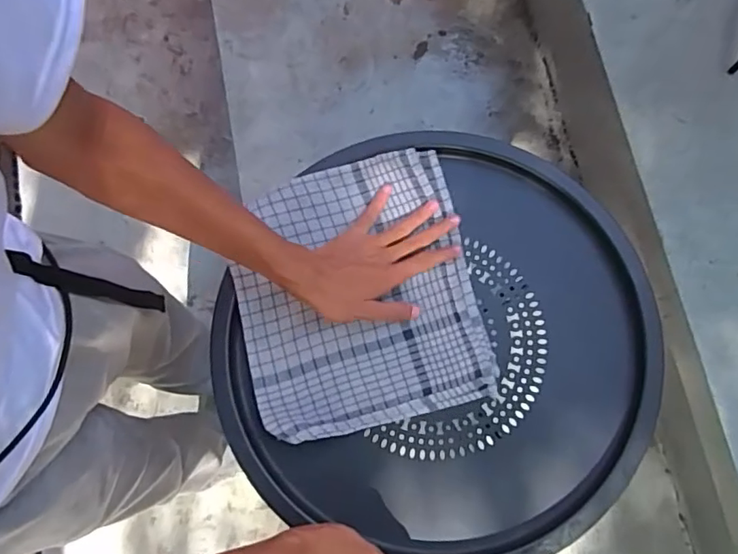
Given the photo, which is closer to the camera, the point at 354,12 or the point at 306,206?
the point at 306,206

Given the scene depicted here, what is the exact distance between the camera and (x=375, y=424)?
0.55 meters

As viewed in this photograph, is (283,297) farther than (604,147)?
No

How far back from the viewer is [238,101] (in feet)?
3.85

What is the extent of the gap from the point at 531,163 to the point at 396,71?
2.273 feet

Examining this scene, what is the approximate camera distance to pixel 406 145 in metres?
0.60

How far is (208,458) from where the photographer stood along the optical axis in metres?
1.08

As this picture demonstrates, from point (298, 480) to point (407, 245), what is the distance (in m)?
0.27

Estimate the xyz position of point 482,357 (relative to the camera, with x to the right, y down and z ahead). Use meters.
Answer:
(0.117, 0.083, 0.560)

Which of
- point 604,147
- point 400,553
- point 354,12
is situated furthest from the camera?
point 354,12

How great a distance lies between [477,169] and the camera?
602 millimetres

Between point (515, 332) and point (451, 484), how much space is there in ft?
0.55

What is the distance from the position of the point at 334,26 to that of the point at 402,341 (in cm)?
92.6

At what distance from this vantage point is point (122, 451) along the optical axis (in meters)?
0.73

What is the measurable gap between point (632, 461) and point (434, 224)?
0.999 ft

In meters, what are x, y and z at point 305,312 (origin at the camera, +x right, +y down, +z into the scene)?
(-0.067, 0.038, 0.574)

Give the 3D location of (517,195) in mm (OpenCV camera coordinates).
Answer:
(163, -89, 598)

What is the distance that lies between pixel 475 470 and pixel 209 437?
679 mm

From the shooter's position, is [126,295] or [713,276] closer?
[126,295]

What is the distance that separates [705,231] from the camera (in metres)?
0.81

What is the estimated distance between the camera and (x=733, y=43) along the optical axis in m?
0.86

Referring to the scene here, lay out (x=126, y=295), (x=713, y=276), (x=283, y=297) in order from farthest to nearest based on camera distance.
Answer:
1. (x=713, y=276)
2. (x=126, y=295)
3. (x=283, y=297)

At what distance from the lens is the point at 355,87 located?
118.2 cm
